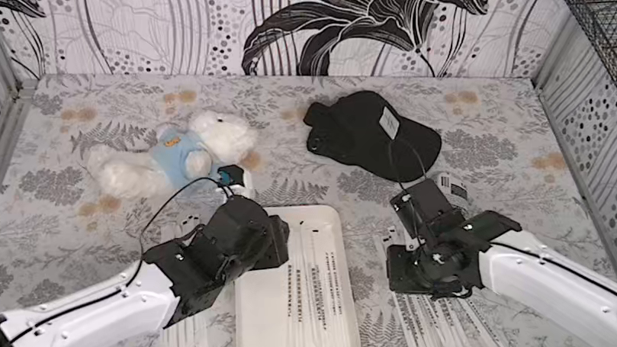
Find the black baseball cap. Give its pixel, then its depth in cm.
(363, 130), 107.4 cm
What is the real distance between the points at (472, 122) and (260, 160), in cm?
45.5
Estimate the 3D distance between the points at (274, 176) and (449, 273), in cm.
48.6
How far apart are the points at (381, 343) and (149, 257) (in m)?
0.46
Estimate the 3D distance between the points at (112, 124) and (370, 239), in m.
0.57
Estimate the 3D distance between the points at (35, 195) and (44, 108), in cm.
22.6
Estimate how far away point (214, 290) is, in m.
0.63
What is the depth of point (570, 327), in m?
0.53
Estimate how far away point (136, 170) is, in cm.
94.7
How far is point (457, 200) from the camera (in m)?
1.01
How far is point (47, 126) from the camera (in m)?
1.17
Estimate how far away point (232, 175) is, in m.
0.77
